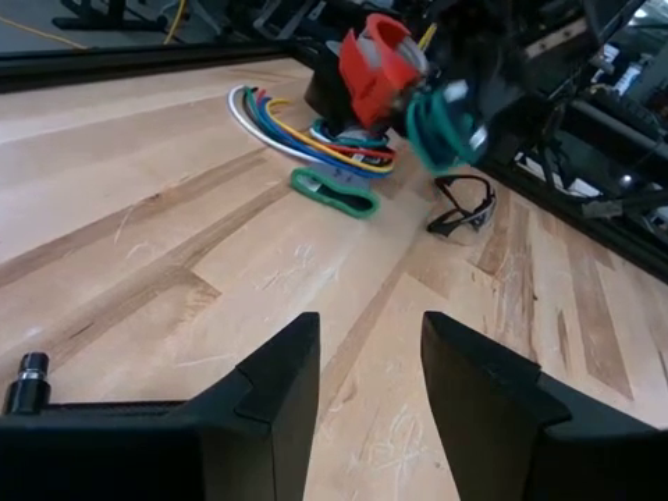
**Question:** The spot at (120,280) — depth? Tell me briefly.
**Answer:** Along the camera's viewing axis, the spot at (120,280) is 0.242 metres out.

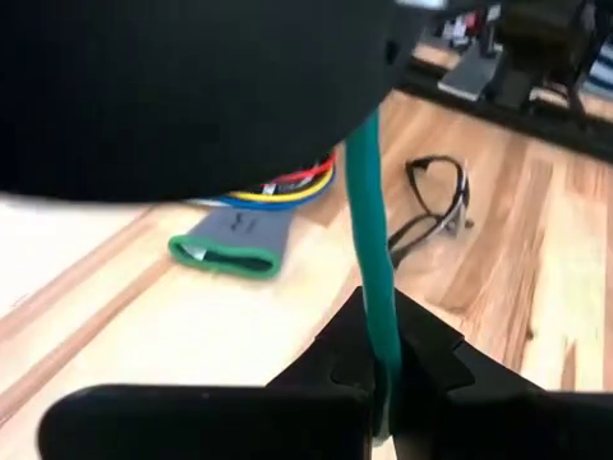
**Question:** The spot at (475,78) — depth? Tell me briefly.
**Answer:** Along the camera's viewing axis, the spot at (475,78) is 0.527 metres out.

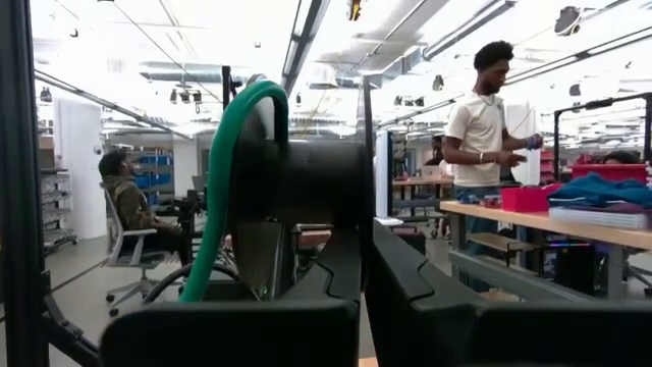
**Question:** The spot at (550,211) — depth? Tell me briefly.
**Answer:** Along the camera's viewing axis, the spot at (550,211) is 1.268 metres out.

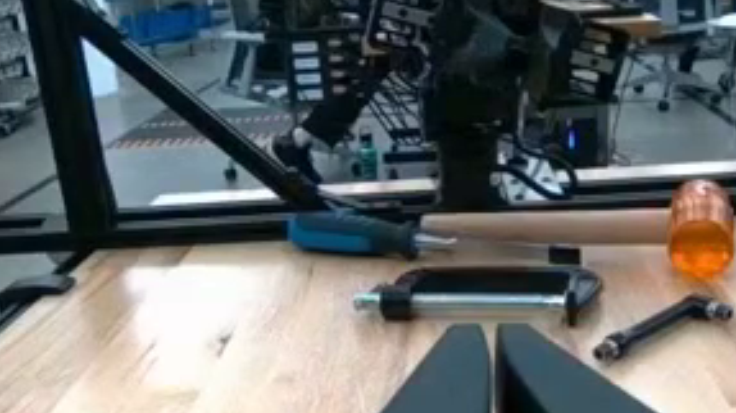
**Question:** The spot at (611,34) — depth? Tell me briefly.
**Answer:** Along the camera's viewing axis, the spot at (611,34) is 0.598 metres out.

